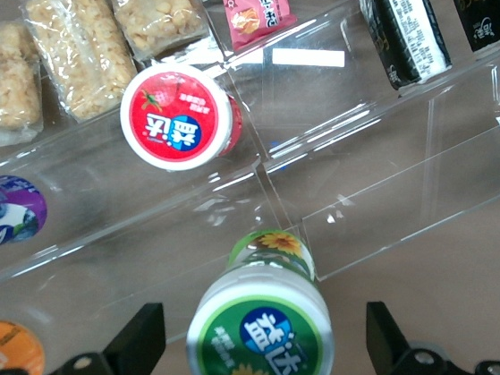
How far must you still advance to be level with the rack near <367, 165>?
20.2 centimetres
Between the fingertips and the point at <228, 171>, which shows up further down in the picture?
the fingertips
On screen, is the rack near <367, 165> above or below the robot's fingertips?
above
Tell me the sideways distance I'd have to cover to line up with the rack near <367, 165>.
right 8.6 centimetres
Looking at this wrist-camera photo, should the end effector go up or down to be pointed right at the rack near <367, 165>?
up
